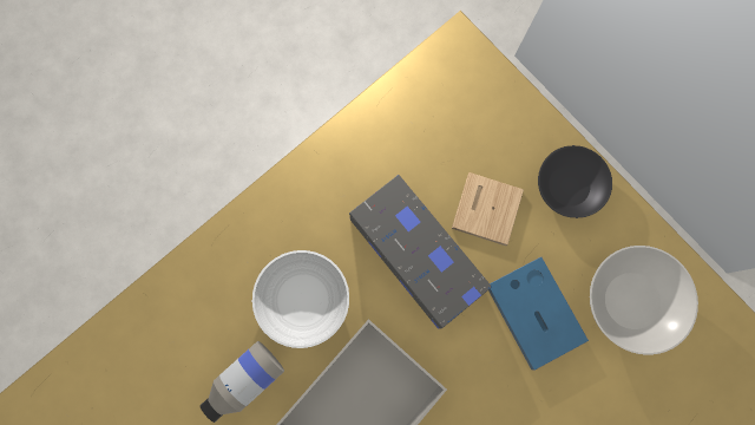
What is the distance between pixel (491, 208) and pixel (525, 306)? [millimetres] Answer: 145
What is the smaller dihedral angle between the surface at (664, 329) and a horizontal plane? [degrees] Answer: 43
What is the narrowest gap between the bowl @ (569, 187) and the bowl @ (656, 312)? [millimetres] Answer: 60
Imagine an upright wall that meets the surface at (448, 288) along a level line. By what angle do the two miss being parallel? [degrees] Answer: 90
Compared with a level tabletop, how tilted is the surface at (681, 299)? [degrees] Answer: 49
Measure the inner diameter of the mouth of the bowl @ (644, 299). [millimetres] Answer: 141
